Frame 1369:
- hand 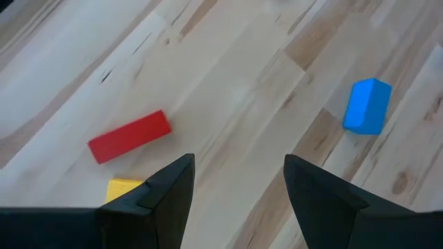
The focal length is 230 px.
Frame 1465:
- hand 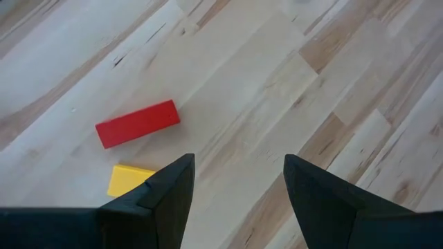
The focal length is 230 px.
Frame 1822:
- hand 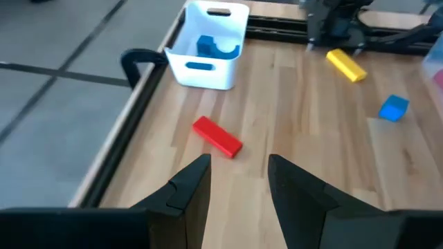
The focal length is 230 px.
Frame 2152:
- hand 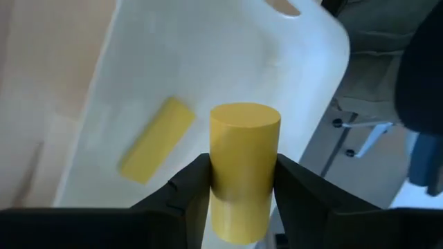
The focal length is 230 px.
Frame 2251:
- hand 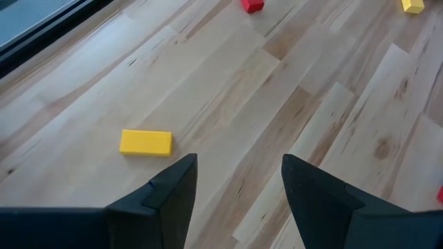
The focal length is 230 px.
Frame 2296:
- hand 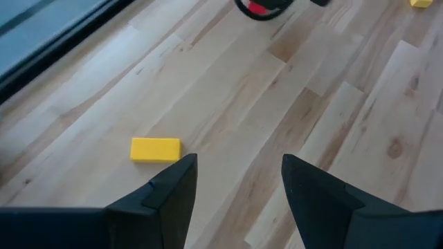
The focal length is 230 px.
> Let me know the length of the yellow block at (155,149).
~6.5 cm
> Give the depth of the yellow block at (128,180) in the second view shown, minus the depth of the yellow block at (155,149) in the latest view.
-6.8 cm
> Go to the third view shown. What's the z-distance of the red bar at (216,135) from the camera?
~37.6 cm
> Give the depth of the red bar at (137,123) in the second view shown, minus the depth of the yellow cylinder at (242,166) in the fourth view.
12.7 cm
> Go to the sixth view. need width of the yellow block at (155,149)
~3.2 cm
